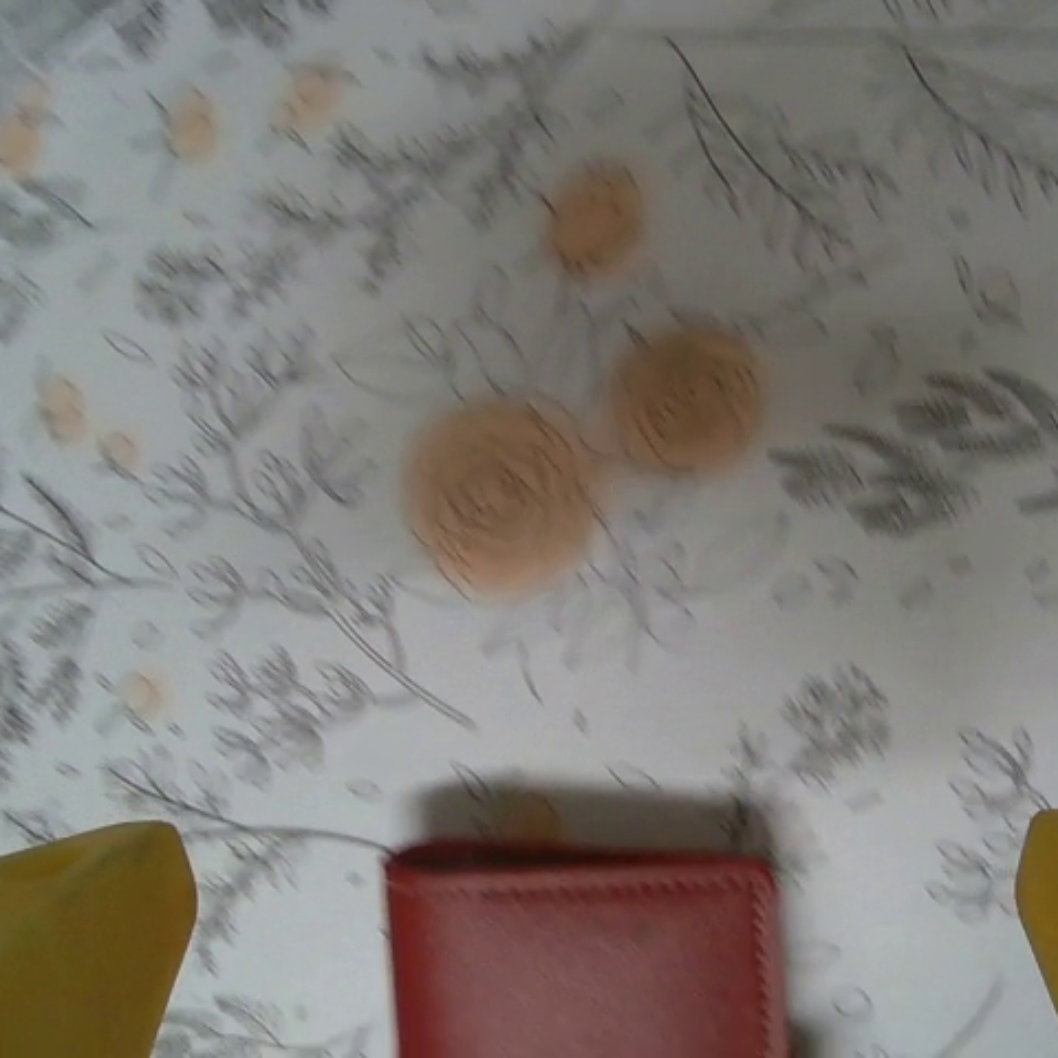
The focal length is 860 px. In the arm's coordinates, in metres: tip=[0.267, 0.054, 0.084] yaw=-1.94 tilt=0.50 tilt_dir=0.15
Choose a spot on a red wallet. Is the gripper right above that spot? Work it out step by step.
Red wallet: pixel (532, 948)
Going straight down, the gripper lands at: (700, 715)
Offset right in the image: about -0.029 m
Offset up in the image: about -0.041 m
Image right, in the arm's axes = (cos(yaw), sin(yaw)) = (cos(-1.94), sin(-1.94)) = (-0.361, -0.933)
Image up, in the arm's axes = (-sin(yaw), cos(yaw)) = (0.933, -0.361)
Move = offset right * image right + offset up * image up = -0.029 * (-0.361, -0.933) + (-0.041) * (0.933, -0.361) = (-0.028, 0.042) m
New position = tip + move = (0.267, 0.054) + (-0.028, 0.042) = (0.239, 0.096) m
Distance to move = sqrt((-0.028)^2 + 0.042^2) = 0.050 m
Lined up (within 0.02 m)? 0.050 >= 0.02, so no
